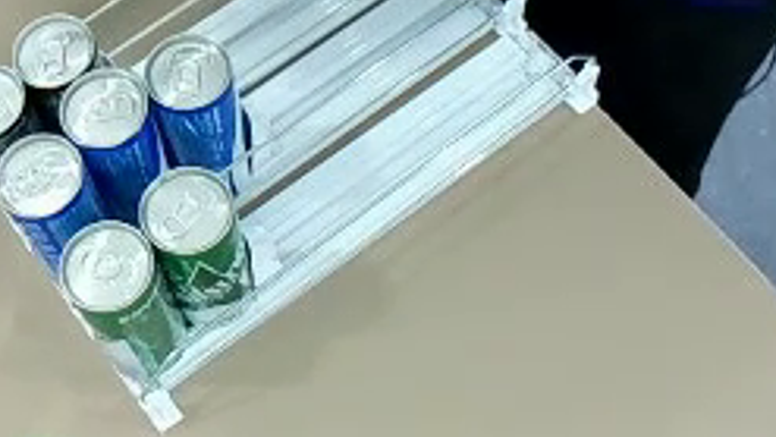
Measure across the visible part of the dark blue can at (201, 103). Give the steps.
True span ~ 4.7 cm
Edges: (156, 113), (236, 97)
Span in the image = sqrt((236 - 156)**2 + (113 - 97)**2) = 82 px
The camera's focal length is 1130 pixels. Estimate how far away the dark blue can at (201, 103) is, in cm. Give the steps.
Distance from the camera = focal length * true span / span in the image = 1130 * 4.7 / 82 = 64.8 cm
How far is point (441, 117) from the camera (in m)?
0.79
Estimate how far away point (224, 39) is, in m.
0.81
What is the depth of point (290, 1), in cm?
82.9
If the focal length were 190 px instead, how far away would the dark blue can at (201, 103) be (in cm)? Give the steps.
Distance from the camera = focal length * true span / span in the image = 190 * 4.7 / 82 = 10.9 cm
